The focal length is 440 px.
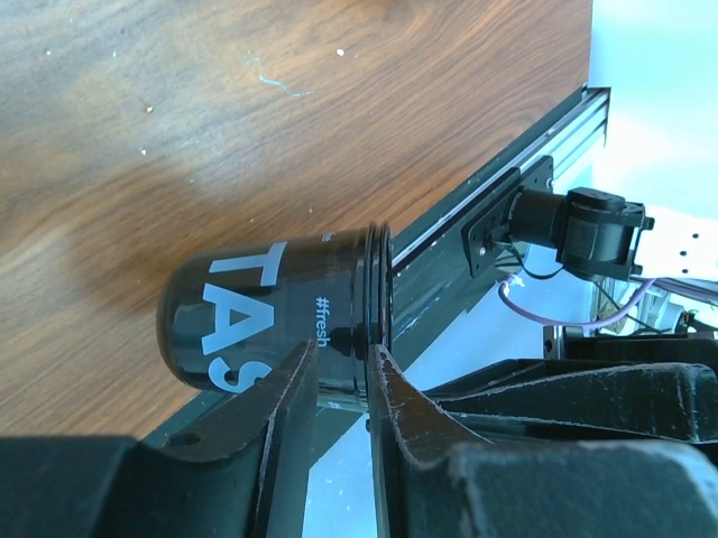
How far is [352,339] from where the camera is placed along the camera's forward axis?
0.16 m

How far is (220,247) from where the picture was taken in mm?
279

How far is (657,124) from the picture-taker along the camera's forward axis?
63.4cm

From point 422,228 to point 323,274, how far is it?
277mm

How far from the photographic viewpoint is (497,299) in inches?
23.00

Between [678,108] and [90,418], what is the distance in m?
0.76

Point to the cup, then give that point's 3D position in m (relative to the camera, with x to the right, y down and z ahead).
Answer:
(264,308), at (-0.040, 0.014, 0.172)

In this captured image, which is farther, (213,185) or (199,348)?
(213,185)

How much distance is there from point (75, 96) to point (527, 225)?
0.44 meters

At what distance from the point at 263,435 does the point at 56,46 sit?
21.3cm

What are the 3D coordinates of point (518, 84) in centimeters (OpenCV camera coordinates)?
(16.9, -20.9, 48.2)

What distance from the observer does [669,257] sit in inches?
16.29

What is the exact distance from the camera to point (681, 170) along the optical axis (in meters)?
0.65

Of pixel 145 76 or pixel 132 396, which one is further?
pixel 132 396

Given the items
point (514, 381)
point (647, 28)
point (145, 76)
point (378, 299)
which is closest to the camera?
point (378, 299)

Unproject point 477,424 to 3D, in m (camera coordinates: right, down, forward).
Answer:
(0.042, 0.058, 0.165)

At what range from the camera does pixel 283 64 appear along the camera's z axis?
0.27 meters

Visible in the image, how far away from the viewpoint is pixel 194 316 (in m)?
0.18
